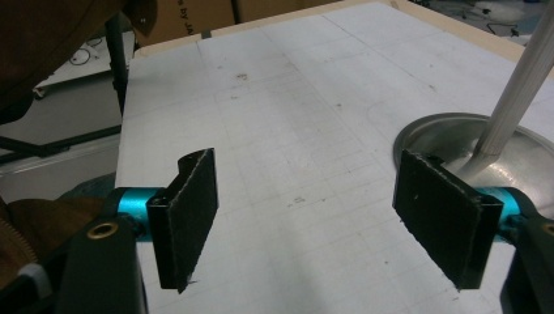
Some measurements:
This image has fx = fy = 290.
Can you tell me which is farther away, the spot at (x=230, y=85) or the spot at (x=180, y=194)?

The spot at (x=230, y=85), by depth.

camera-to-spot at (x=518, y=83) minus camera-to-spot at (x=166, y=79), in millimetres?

Depth difference is -242mm.

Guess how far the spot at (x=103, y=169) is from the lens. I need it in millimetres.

Its depth is about 1293mm.

